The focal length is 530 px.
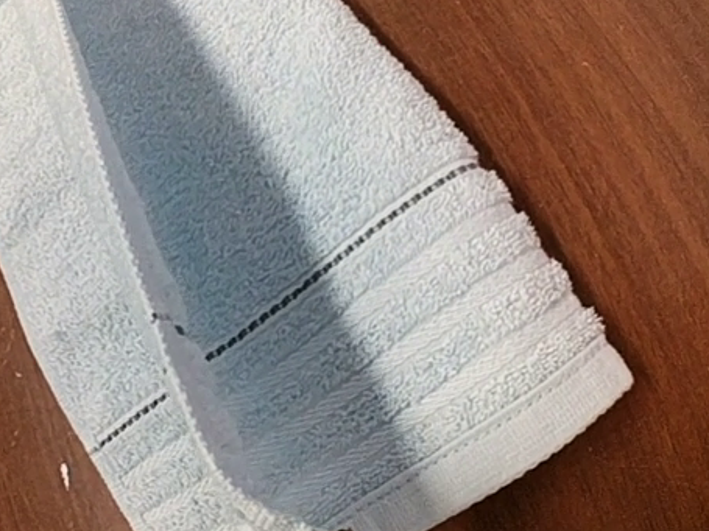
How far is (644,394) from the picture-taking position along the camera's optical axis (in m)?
0.13

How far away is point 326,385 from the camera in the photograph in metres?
0.14

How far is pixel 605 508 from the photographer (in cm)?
12.6

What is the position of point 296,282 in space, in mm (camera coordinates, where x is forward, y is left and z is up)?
(146, 16, -5)

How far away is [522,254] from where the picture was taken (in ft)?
0.45

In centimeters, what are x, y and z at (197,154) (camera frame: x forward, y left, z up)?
(16.1, 5.0, 3.6)

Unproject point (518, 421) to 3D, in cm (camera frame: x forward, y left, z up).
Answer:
(12.7, -4.2, -3.9)

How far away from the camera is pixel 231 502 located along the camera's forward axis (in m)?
0.14

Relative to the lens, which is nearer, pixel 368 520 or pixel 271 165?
pixel 368 520

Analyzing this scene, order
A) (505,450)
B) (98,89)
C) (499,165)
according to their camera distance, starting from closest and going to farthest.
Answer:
(505,450), (499,165), (98,89)

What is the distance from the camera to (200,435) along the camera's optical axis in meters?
0.14

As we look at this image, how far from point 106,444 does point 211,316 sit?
0.189ft

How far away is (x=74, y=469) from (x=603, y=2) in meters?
0.24

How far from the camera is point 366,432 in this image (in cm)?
13.6

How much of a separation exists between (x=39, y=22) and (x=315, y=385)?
197 mm

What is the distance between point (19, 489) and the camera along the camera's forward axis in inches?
6.11

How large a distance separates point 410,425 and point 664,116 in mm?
121

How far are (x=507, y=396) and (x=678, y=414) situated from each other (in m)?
0.05

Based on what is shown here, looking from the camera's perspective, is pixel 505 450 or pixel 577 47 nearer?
pixel 505 450

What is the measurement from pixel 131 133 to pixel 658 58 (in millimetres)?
179

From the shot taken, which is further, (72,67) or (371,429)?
(72,67)

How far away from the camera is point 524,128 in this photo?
14.9cm

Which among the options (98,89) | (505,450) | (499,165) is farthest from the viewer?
(98,89)
